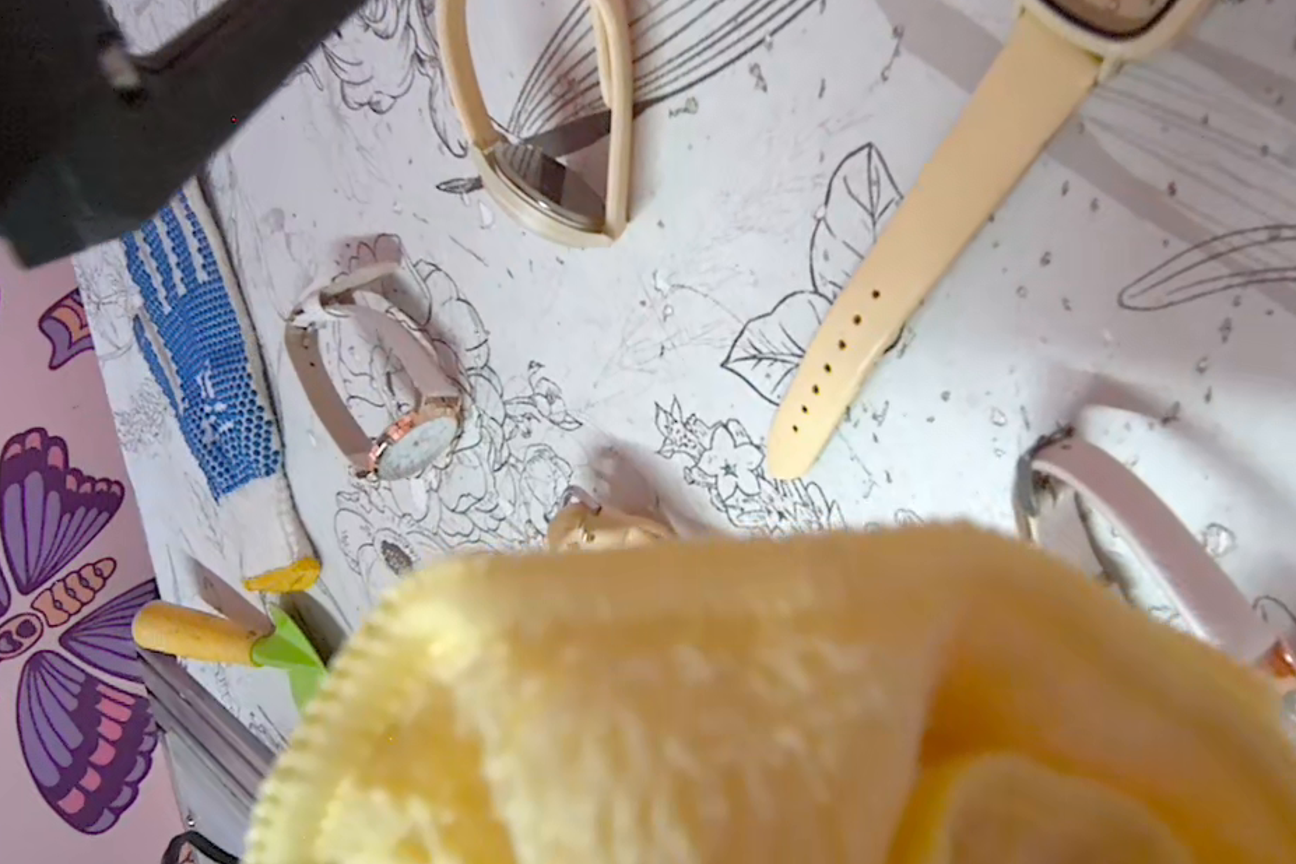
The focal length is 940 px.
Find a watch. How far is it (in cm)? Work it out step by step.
Location: (386, 453)
Edges: (330, 281), (420, 470)
Apparent span = sqrt((420 - 330)^2 + (470 - 281)^2) = 209 px
Real span ≈ 6.9 cm
Distance from the camera = focal length * real span / apparent span = 940 * 6.9 / 209 = 31.0 cm
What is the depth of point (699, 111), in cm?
21.6
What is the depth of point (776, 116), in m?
0.202
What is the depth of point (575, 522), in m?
0.263
